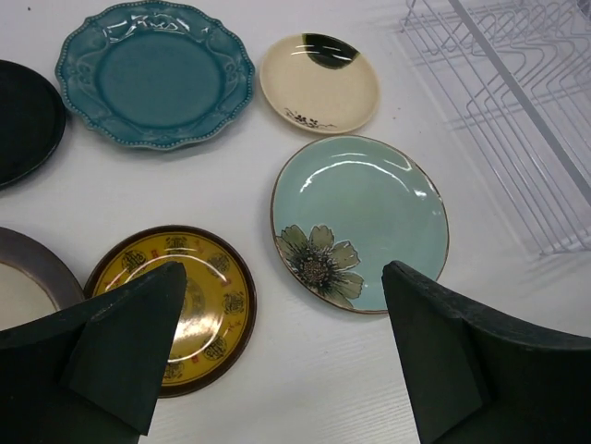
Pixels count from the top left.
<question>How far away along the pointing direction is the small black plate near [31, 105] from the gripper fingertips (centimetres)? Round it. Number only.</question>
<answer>24</answer>
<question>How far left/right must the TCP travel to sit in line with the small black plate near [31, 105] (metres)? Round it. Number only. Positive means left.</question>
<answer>0.26</answer>
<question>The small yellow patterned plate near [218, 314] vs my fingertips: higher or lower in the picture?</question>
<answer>lower</answer>
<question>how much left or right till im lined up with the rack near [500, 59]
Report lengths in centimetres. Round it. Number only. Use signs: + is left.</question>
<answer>-22</answer>
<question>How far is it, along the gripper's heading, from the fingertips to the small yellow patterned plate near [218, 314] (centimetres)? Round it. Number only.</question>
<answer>7</answer>
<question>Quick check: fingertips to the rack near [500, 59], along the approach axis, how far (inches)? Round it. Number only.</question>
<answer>12</answer>
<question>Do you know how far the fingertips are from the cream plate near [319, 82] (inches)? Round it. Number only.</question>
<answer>14</answer>
